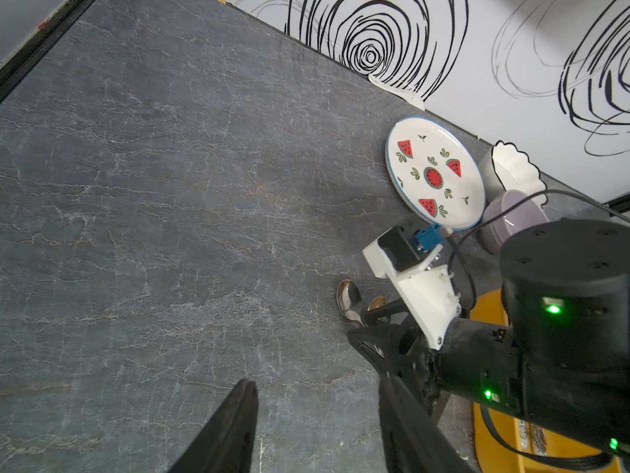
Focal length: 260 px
Which of point (222, 166) or point (216, 39) is the shorter distance from the camera? Answer in a sentence.
Between point (222, 166) and point (216, 39), the one closer to the camera is point (222, 166).
Which of point (531, 321) or point (258, 95) is the shorter distance from the camera? Answer in a sentence.
Between point (531, 321) and point (258, 95), the one closer to the camera is point (531, 321).
Which of point (202, 77) or point (522, 161) is the shorter distance from the camera? Answer in a sentence.
Between point (202, 77) and point (522, 161), the one closer to the camera is point (202, 77).
I'd like to know the distance between point (216, 39) and point (258, 95). Answer in a sentence.
distance from point (216, 39) to point (258, 95) is roughly 106mm
What's the distance to point (537, 422) from the camera position? Answer in a sentence.
The photo places point (537, 422) at a depth of 160mm.
Any idea how far point (222, 166) is from point (537, 422)? Answer in a sentence.
From point (222, 166) to point (537, 422) it is 357mm.
